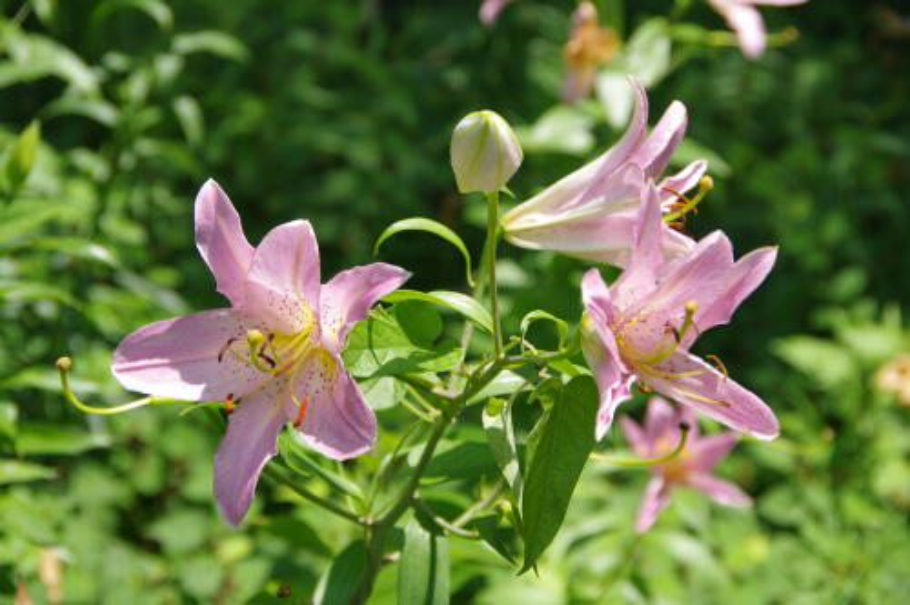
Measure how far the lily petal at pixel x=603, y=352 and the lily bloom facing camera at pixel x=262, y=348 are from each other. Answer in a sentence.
The vector from the lily petal at pixel x=603, y=352 to the lily bloom facing camera at pixel x=262, y=348 has a length of 16.5 centimetres.
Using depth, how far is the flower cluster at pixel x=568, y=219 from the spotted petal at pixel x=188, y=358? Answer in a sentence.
In the real scene, the flower cluster at pixel x=568, y=219 and the spotted petal at pixel x=188, y=358 are separated by 20.3 centimetres, point to point.
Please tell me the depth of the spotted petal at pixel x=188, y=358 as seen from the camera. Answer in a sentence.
Looking through the camera, the spotted petal at pixel x=188, y=358 is about 76.2 centimetres away.
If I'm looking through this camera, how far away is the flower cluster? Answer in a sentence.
Relative to the camera, the flower cluster sits at a depth of 78.9 centimetres.
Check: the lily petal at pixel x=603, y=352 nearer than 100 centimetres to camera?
Yes.
